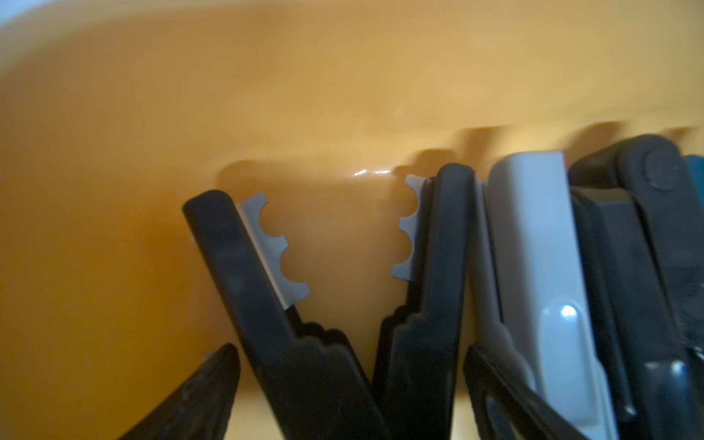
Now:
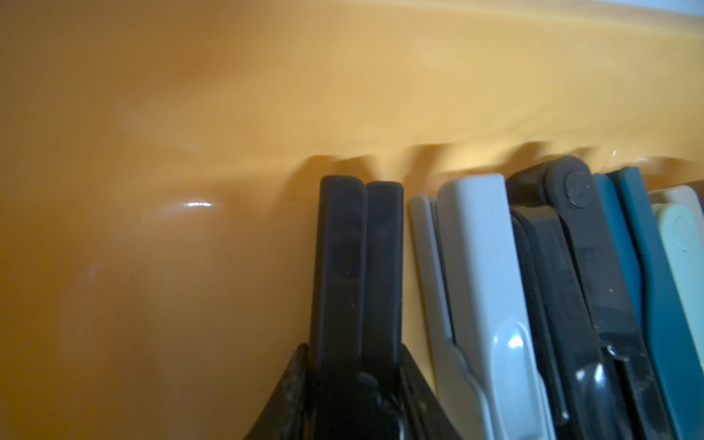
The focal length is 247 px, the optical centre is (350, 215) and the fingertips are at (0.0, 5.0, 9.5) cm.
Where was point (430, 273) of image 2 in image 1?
[479, 252]
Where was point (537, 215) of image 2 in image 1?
[605, 196]
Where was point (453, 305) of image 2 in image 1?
[502, 281]
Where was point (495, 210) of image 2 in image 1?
[551, 186]
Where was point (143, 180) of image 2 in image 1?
[219, 159]
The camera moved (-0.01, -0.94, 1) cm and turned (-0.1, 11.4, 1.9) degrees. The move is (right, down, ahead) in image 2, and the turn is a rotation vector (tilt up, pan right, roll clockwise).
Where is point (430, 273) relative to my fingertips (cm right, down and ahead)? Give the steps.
In image 1: (479, 252)
Lens distortion: small
Corrected for the turn = (479, 252) rotated by (0.1, -11.4, -1.9) degrees = (423, 246)
Shift in y = 246 - 273 = -27 px
Pixels from centre = 246 - 215 = 31 px
Depth = (focal length * move down - pixels from centre * move ahead) / shift = (247 * (-0.94) - 31 * 1) / (-27) = (-232.18 - 31) / (-27) = -263.18 / (-27) = 9.7 cm
Right of the camera = (x - centre x) * depth / focal length = (430 - 350) * 9.7 / 247 = 3.1 cm
Down from the camera = (y - centre y) * depth / focal length = (273 - 215) * 9.7 / 247 = 2.3 cm
Offset = (right, down, depth) - fingertips = (3.1, 2.3, 9.7) - (0.0, 5.0, 9.5) = (3.1, -2.7, 0.2) cm
Between the fingers? no
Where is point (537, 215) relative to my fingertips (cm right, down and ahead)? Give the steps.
In image 1: (605, 196)
Lens distortion: small
Corrected for the turn = (605, 196) rotated by (0.1, -11.4, -1.9) degrees = (519, 192)
Shift in y = 192 - 215 = -23 px
Pixels from centre = 192 - 215 = -23 px
Depth = (focal length * move down - pixels from centre * move ahead) / shift = (247 * (-0.94) - (-23) * 1) / (-23) = (-232.18 - (-23)) / (-23) = -209.18 / (-23) = 9.1 cm
Right of the camera = (x - centre x) * depth / focal length = (537 - 350) * 9.1 / 247 = 6.9 cm
Down from the camera = (y - centre y) * depth / focal length = (215 - 215) * 9.1 / 247 = 0.0 cm
Offset = (right, down, depth) - fingertips = (6.9, 0.0, 9.1) - (0.0, 5.0, 9.5) = (6.9, -5.0, -0.4) cm
Between the fingers? no
